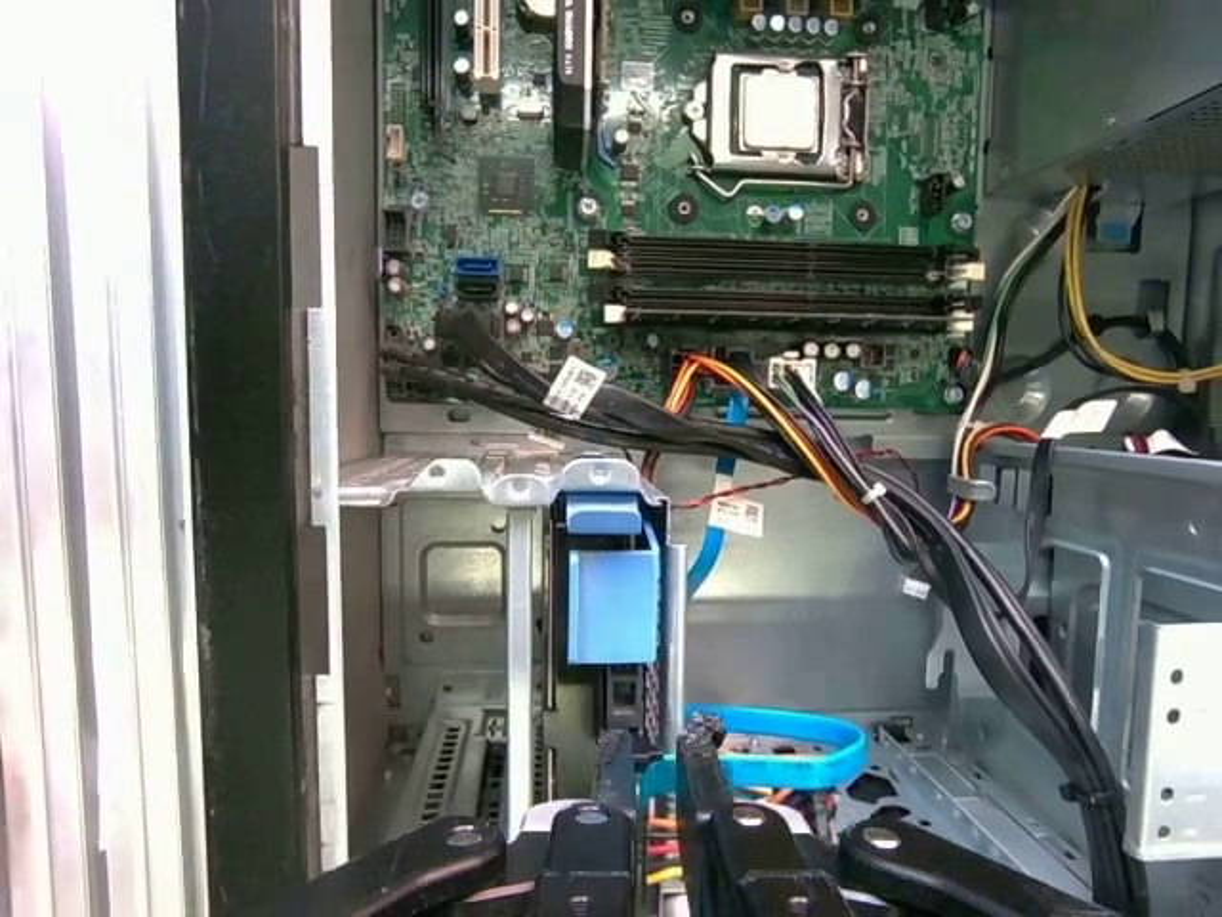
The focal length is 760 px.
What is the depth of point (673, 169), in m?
0.303
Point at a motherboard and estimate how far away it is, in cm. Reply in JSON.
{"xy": [642, 182], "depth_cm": 30.2}
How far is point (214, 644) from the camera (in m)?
0.150
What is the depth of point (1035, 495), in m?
0.261
